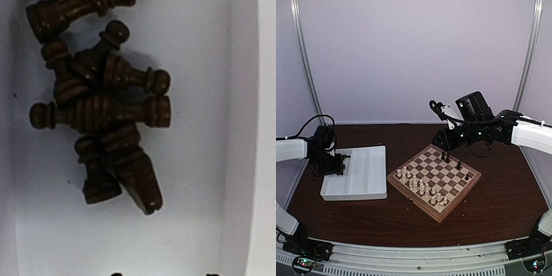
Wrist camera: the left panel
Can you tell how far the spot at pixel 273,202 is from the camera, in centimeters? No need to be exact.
Approximately 14cm
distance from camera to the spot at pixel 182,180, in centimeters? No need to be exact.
Approximately 14cm
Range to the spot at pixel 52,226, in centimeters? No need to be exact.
Approximately 14cm
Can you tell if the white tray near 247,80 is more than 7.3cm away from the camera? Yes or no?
Yes
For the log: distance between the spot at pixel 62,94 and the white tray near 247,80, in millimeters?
Approximately 75mm
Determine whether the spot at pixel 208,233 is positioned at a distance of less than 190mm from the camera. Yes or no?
Yes
